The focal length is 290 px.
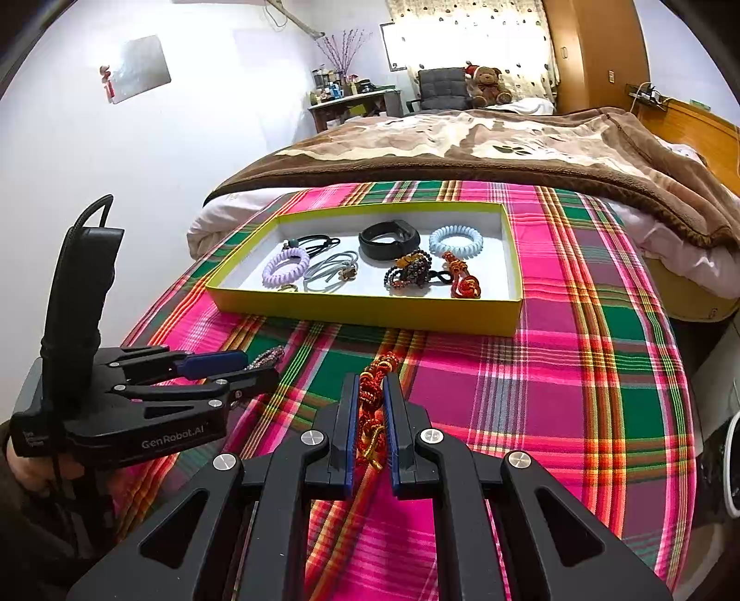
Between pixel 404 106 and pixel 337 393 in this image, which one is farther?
pixel 404 106

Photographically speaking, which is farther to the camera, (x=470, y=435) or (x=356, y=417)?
(x=470, y=435)

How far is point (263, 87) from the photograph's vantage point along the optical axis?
1.519 metres

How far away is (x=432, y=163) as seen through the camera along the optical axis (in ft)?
1.677

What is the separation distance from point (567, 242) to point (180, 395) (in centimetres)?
34.1

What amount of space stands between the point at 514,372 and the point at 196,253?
0.965 m

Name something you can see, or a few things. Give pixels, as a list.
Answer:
- red-and-gold beaded bracelet (373, 393)

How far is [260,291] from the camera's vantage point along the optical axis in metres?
0.219

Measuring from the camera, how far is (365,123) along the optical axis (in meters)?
1.379

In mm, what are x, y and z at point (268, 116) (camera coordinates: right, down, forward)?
(-735, -1447, 1666)

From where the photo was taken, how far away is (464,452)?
68 millimetres

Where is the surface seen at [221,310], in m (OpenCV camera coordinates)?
(-0.152, 0.000, 0.268)

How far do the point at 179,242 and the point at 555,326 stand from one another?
165.7 centimetres

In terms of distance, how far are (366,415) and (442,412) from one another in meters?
0.053

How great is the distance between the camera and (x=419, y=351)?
0.618 ft

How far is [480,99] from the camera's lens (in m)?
1.705

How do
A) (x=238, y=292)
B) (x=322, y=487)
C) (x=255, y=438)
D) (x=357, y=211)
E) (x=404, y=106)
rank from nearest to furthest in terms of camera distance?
(x=322, y=487)
(x=255, y=438)
(x=238, y=292)
(x=357, y=211)
(x=404, y=106)

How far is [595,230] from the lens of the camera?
238 millimetres
